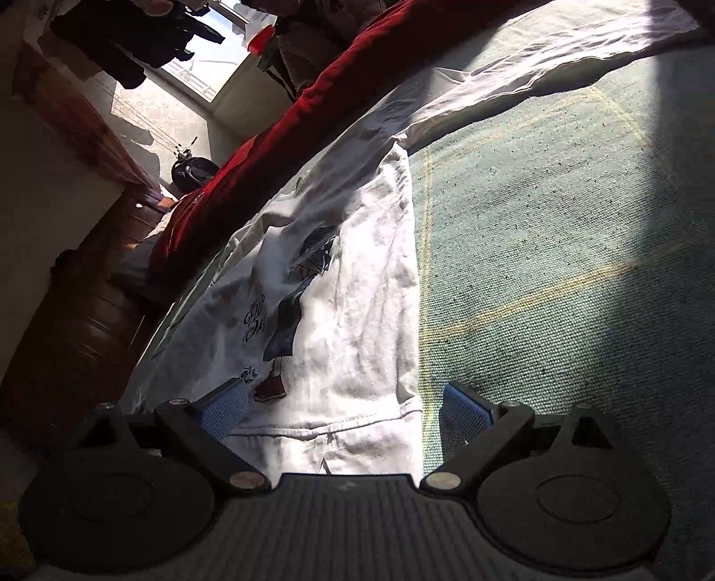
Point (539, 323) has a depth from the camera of 0.123 m.
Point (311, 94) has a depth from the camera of 0.650 m.
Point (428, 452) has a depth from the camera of 0.127 m.
